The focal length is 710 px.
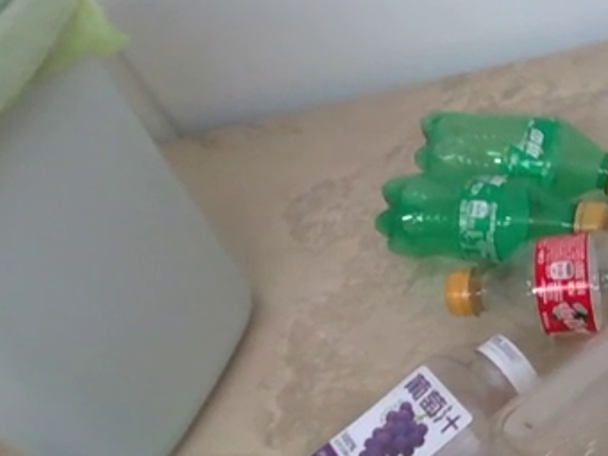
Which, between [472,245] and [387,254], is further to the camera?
[387,254]

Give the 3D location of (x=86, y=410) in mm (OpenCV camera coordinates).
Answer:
(-135, 114, 441)

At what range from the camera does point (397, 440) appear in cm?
39.8

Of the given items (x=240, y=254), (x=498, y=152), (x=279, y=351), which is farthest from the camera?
(x=240, y=254)

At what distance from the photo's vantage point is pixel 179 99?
807 millimetres

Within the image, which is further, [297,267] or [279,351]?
[297,267]

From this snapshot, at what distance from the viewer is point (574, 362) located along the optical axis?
0.36 m

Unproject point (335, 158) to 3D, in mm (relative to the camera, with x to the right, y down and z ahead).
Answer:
(30, -64, 669)

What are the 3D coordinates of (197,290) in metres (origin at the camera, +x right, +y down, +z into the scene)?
(-0.074, 0.044, 0.497)

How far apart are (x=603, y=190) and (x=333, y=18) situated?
0.32 m

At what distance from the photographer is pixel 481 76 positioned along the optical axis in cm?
65.5

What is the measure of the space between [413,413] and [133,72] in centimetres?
53.9

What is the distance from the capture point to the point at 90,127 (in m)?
0.41

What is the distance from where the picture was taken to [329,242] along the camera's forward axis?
59.5cm

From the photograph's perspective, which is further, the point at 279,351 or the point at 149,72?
the point at 149,72

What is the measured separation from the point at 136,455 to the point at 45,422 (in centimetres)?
7.5

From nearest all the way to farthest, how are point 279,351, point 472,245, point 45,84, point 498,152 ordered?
1. point 45,84
2. point 472,245
3. point 498,152
4. point 279,351

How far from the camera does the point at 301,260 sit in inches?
23.46

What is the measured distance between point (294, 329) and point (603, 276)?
24.1 centimetres

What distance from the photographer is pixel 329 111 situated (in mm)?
724

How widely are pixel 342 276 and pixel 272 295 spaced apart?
0.205 feet

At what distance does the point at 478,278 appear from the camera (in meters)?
0.45
